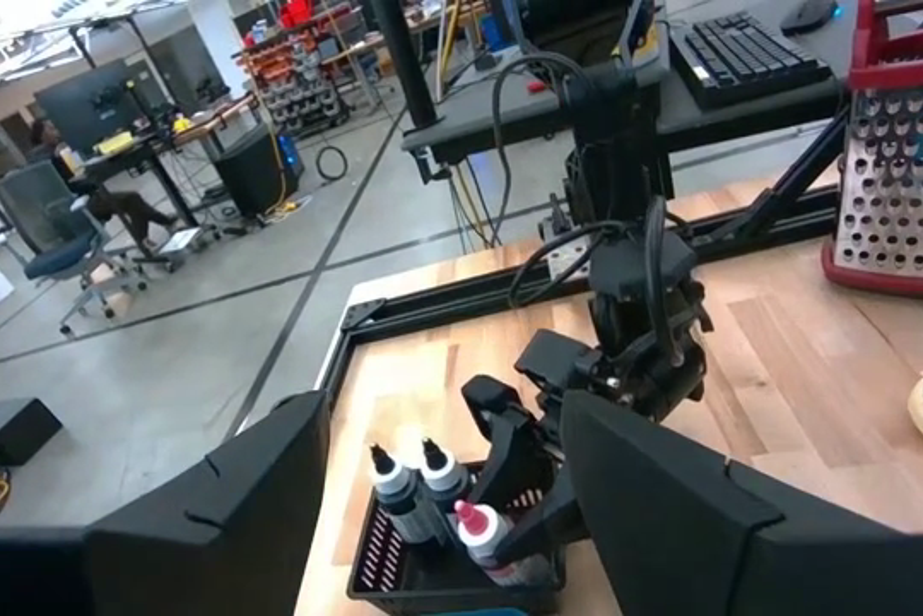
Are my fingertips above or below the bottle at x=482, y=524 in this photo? In the photo, the fingertips are above the bottle at x=482, y=524.
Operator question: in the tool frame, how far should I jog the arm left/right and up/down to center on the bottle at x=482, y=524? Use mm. In the end effector's frame, pointing the fingers straight at the bottle at x=482, y=524 calls for a shift of 43 mm right and 189 mm down.
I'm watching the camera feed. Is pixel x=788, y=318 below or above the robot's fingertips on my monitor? Pixel x=788, y=318 appears above the robot's fingertips in the photo.
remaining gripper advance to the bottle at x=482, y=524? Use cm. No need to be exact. Along the gripper's pointing direction, the bottle at x=482, y=524 lies ahead of the fingertips by 19 cm.
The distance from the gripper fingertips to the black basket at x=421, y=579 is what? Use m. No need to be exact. The gap between the jaw tips and the black basket at x=421, y=579 is about 0.38 m.
